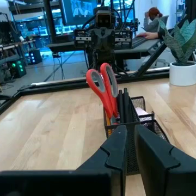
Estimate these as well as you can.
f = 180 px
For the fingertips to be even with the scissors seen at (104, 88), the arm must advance 207 mm.
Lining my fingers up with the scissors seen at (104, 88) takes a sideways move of 26 mm to the left.
